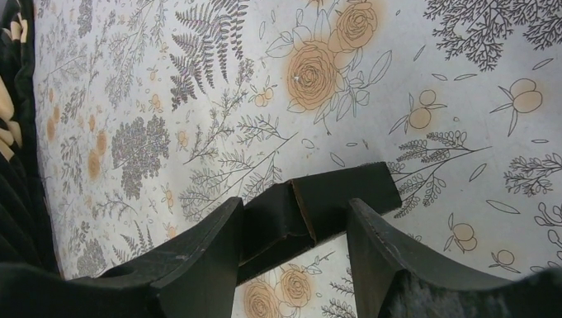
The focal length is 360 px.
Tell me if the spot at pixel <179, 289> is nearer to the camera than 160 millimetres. Yes.
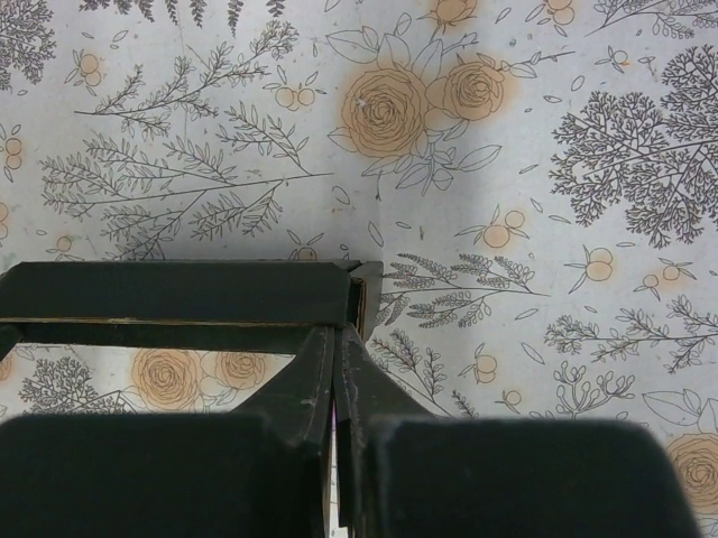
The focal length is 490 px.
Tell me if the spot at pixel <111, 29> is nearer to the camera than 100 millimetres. No.
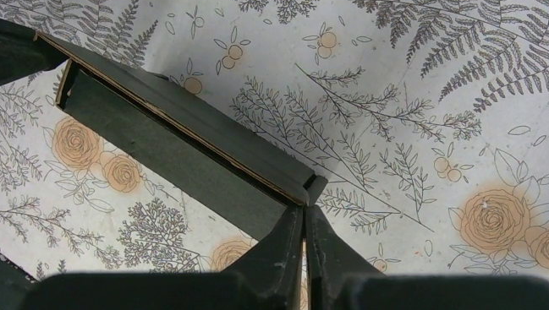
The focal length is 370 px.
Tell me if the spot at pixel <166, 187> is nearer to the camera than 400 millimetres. Yes.
